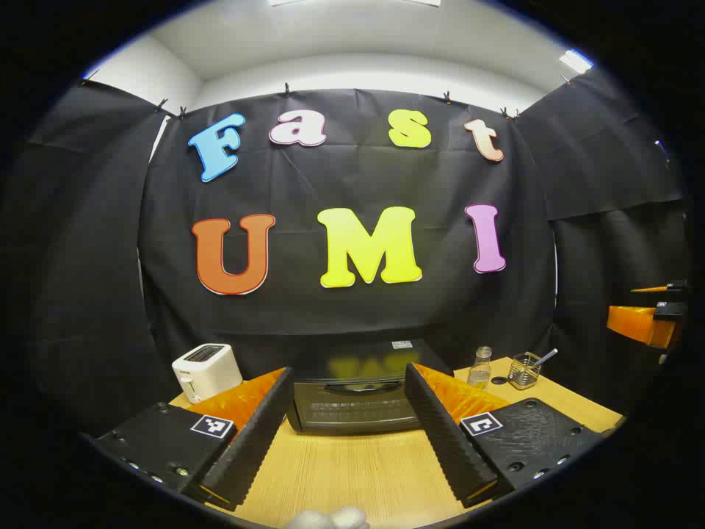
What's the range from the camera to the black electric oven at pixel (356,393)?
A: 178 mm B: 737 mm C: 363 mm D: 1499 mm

C: 363 mm

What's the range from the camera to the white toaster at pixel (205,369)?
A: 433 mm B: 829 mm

A: 433 mm

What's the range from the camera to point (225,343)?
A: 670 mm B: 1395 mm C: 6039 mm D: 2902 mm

A: 670 mm

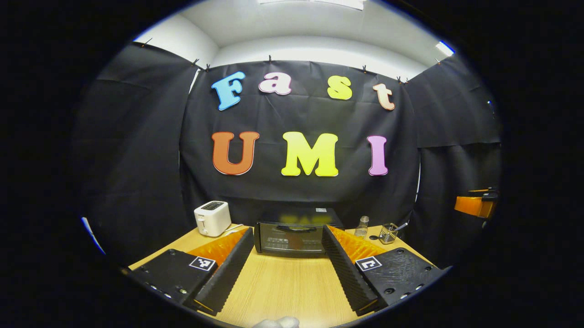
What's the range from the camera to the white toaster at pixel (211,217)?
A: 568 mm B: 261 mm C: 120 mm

A: 568 mm

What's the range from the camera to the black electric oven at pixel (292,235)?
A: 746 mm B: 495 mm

B: 495 mm

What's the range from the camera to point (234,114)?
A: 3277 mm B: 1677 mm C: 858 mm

C: 858 mm

